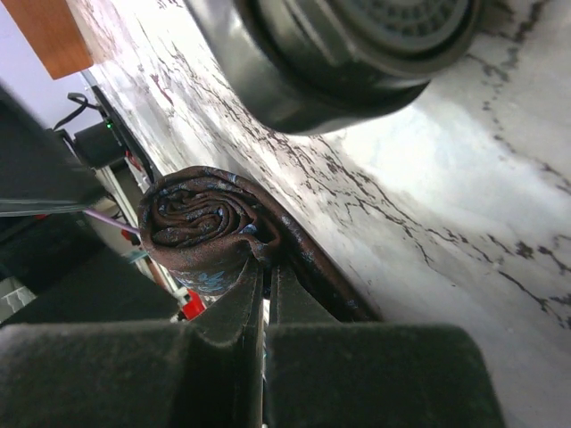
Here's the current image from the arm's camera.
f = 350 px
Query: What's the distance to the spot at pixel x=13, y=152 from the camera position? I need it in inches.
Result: 5.0 inches, roughly.
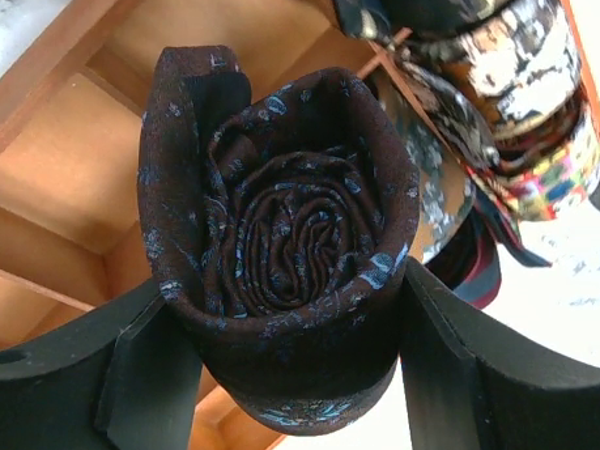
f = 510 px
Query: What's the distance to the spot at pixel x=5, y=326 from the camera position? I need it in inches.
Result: 10.4 inches, roughly.
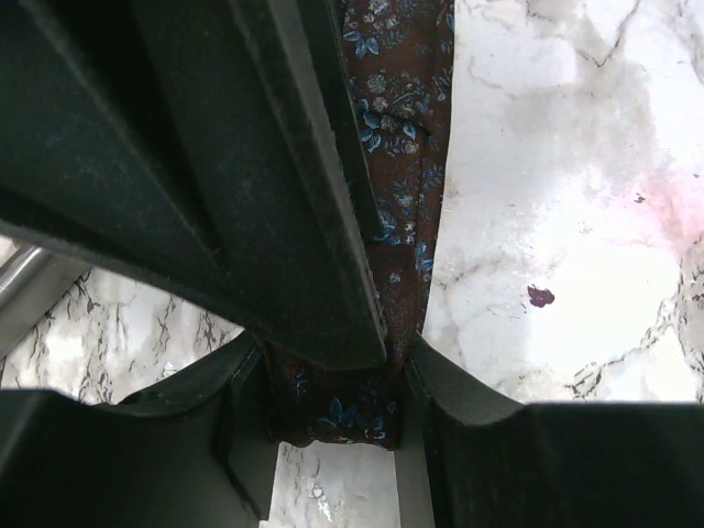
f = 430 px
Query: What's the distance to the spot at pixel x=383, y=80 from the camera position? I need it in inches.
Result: 4.9 inches, roughly.
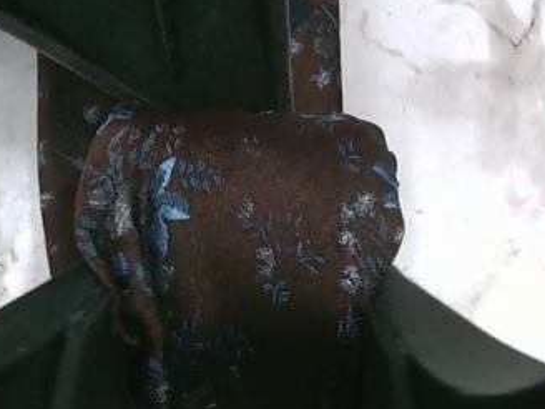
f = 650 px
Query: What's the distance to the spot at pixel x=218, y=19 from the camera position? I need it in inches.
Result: 5.0 inches, roughly.
